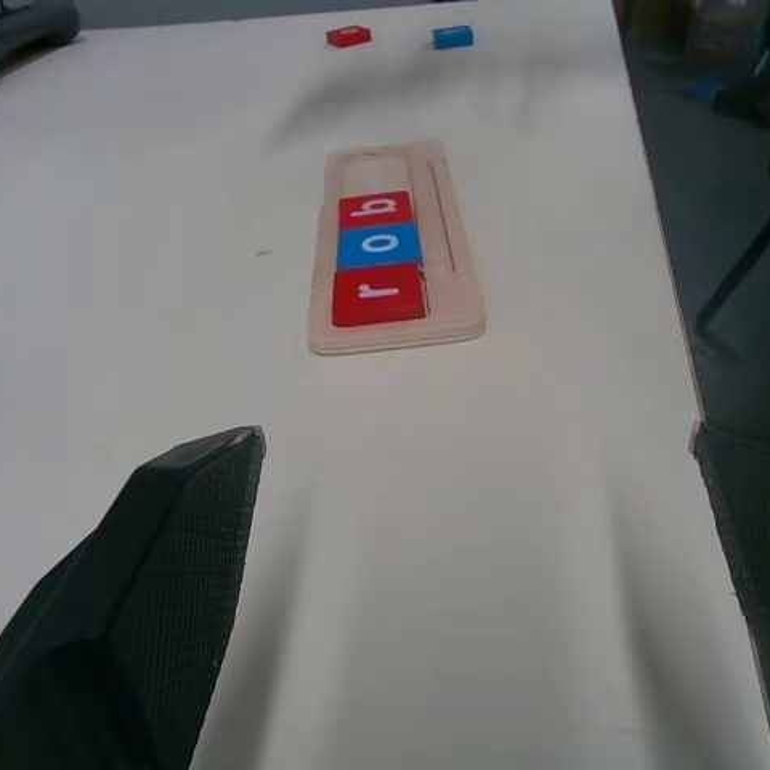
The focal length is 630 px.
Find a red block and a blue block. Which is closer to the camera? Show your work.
Red block: at (371, 295), depth ≈ 22.7 cm
Blue block: at (389, 244), depth ≈ 25.2 cm
Depths: 22.7 < 25.2
Closer: red block
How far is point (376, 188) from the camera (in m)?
0.301
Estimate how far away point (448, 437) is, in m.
0.186
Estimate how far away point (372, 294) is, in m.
0.228
